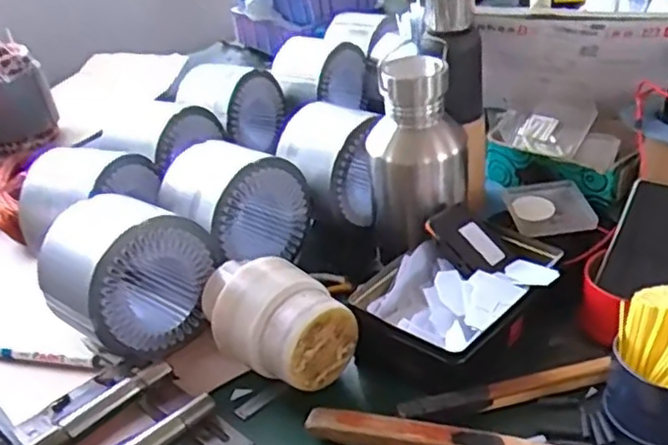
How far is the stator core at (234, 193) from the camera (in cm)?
81.8
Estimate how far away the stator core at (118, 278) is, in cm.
73.0
